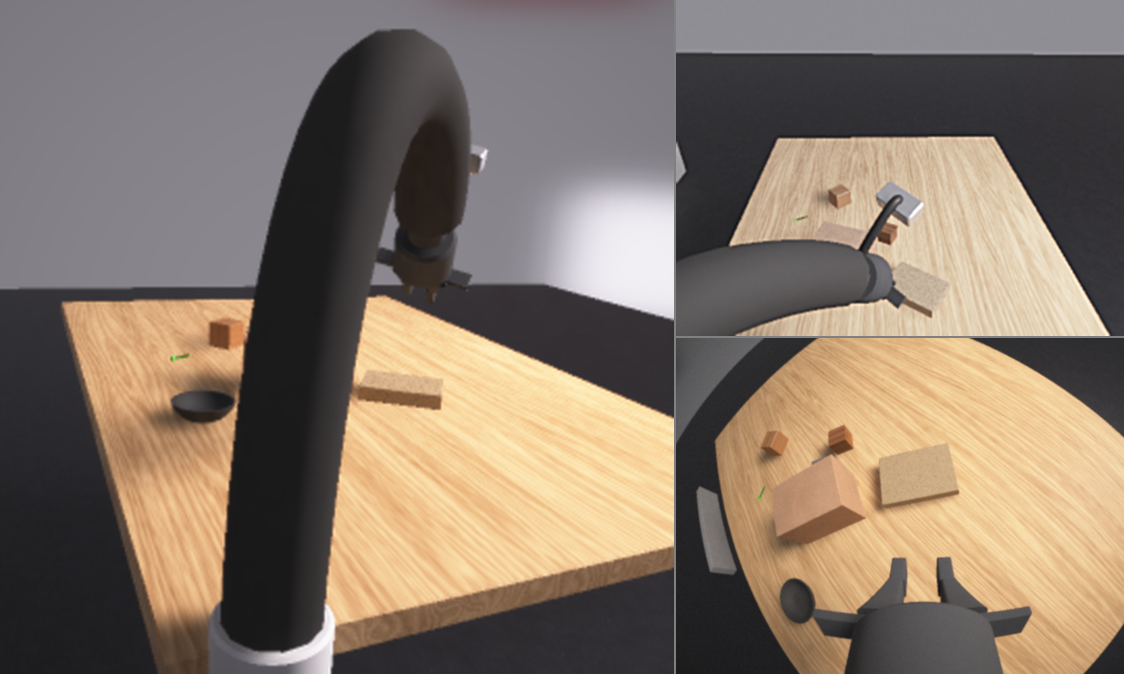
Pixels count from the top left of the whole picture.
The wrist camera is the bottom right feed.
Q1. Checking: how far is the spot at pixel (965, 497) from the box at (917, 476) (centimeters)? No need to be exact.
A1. The distance is about 8 cm.

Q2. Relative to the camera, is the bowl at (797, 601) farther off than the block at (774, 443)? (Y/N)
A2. N

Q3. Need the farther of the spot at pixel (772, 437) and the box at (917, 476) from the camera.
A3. Looks like the spot at pixel (772, 437).

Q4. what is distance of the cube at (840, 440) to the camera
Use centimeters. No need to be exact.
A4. I'd say 40 cm.

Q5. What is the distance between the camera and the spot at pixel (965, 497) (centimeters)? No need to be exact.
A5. Looks like 34 cm.

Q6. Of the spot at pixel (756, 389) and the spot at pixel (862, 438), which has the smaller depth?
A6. The spot at pixel (862, 438) sits closer.

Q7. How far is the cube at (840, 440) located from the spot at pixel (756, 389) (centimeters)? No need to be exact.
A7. My estimate is 260 cm.

